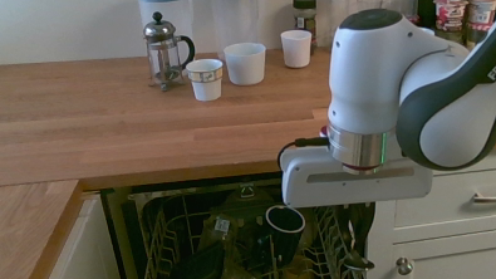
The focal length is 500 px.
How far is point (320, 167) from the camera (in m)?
0.634
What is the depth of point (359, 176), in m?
0.652
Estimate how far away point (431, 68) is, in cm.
52.6
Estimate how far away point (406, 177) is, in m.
0.663
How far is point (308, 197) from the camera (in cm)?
65.4
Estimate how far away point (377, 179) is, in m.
0.656
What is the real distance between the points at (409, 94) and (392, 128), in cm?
10.9
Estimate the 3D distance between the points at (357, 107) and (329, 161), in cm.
9.3
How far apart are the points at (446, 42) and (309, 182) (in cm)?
24.2
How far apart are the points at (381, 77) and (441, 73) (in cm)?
7.7
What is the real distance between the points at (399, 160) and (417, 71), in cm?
14.2
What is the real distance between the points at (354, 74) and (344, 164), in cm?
13.1
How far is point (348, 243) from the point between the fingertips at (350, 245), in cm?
2.0
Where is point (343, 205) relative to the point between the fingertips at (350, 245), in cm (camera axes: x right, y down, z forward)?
-1.3, -6.8, -5.2
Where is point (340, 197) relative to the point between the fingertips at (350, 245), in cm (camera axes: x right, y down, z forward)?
-1.7, -8.1, -6.9
